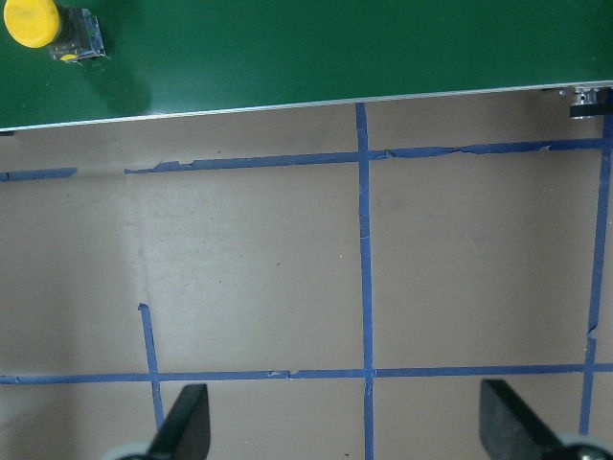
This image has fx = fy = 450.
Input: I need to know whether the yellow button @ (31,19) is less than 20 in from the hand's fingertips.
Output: yes
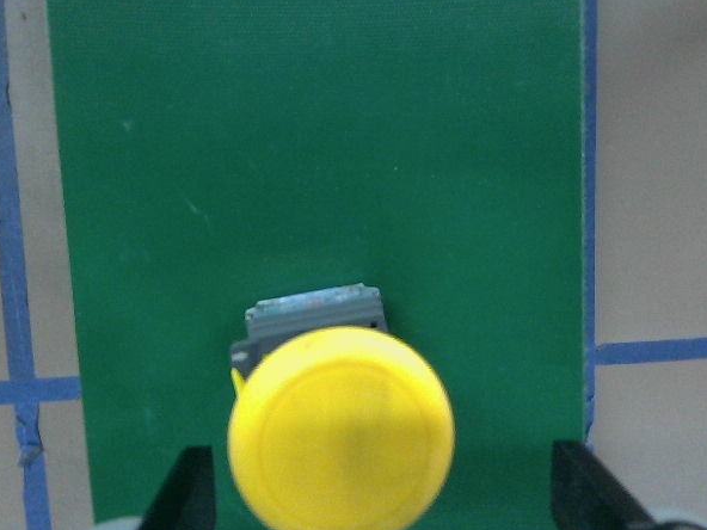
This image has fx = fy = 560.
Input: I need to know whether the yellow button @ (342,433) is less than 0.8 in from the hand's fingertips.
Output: no
